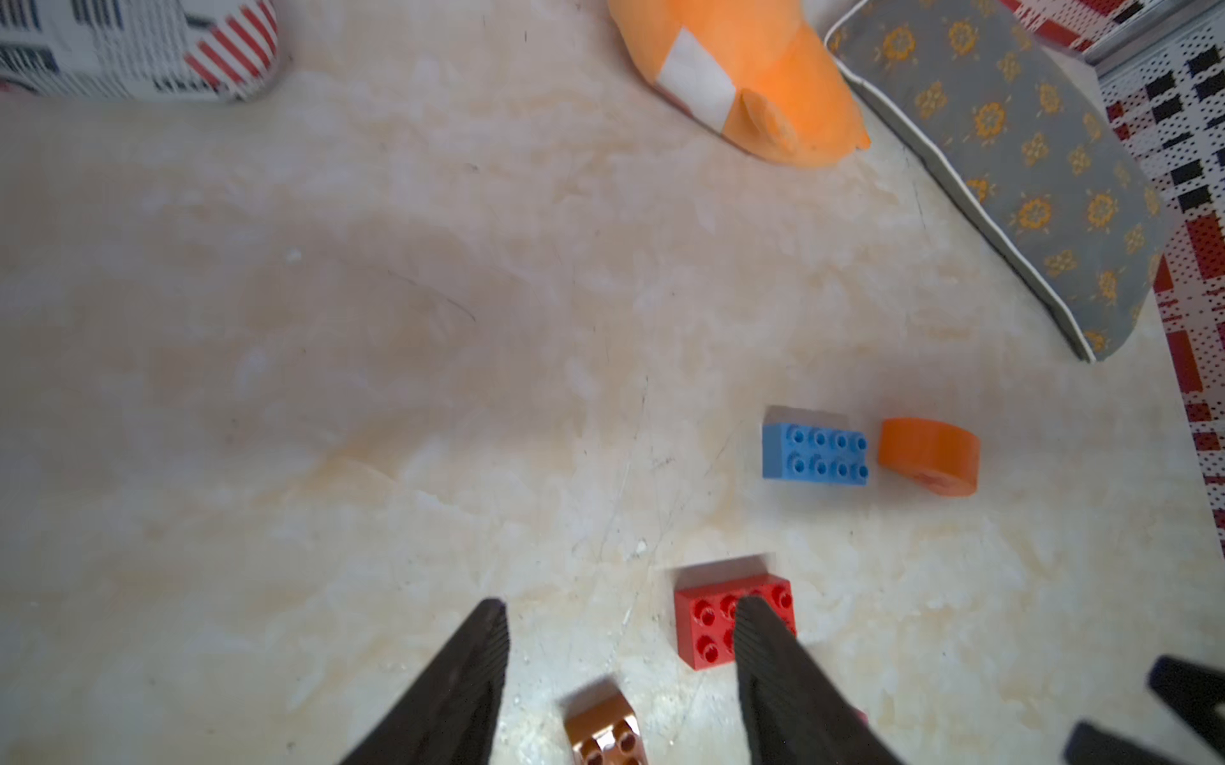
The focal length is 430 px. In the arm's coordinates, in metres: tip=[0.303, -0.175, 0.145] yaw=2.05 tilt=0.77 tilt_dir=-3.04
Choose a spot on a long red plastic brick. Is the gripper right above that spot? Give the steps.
Long red plastic brick: at (702, 626)
Where the gripper would land: (529, 546)
Error right in the picture ~ 0.085 m
Error up in the picture ~ -0.036 m
Picture right, in the arm's axes = (cos(yaw), sin(yaw)) = (cos(2.05), sin(2.05)) = (-0.461, 0.887)
Picture up, in the arm's axes = (-sin(yaw), cos(yaw)) = (-0.887, -0.461)
Move = error right * picture right + error up * picture up = 0.085 * (-0.461, 0.887) + (-0.036) * (-0.887, -0.461) = (-0.007, 0.092) m
Target = tip + move = (0.303, -0.175) + (-0.007, 0.092) = (0.296, -0.083) m
Distance to move = sqrt((-0.007)**2 + 0.092**2) = 0.092 m
Lined up (within 0.02 m)? 0.092 >= 0.02, so no
